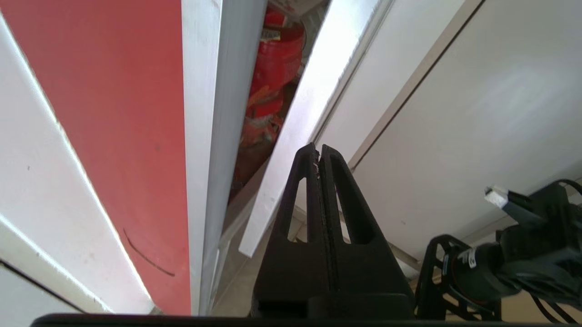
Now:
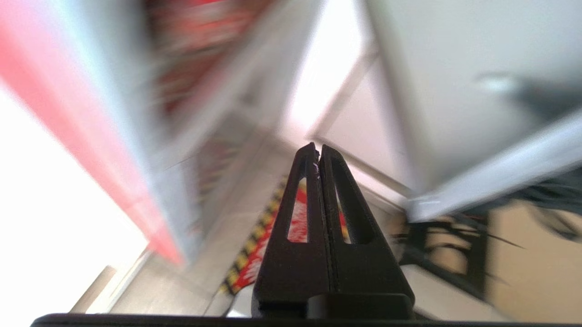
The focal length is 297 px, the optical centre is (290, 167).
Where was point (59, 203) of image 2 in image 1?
[107, 271]
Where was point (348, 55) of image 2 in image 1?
[361, 136]
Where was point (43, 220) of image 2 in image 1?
[91, 287]
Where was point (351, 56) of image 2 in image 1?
[363, 136]
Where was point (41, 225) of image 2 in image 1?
[88, 291]
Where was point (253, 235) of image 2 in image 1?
hidden
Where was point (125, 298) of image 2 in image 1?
out of view
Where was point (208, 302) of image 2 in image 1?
out of view
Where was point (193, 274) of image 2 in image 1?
out of view
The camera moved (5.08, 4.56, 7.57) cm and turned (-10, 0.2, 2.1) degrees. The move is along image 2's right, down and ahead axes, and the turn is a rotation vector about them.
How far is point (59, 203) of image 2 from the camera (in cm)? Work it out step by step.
Match in image 1: (107, 271)
Lens distortion: small
With the camera's turn undone = (107, 271) rotated by (10, -0.2, -2.1) degrees = (117, 222)
Parallax in x = 117 - 59 = 58 px
Pixels from centre = 117 - 290 = -173 px
Depth = (focal length · move right - pixels from centre · move ahead) / parallax = (297 · 5.08 - (-173) · 7.57) / 58 = (1508.76 - (-1309.61)) / 58 = 2818.37 / 58 = 48.6 cm
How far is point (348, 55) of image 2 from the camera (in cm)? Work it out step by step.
Match in image 1: (361, 136)
Lens distortion: small
With the camera's turn undone = (361, 136) rotated by (10, -0.2, -2.1) degrees = (360, 79)
Parallax in y = 79 - 55 = 24 px
Pixels from centre = 79 - 167 = -88 px
Depth = (focal length · move down - pixels from centre · move ahead) / parallax = (297 · 4.56 - (-88) · 7.57) / 24 = (1354.32 - (-666.16)) / 24 = 2020.48 / 24 = 84.2 cm
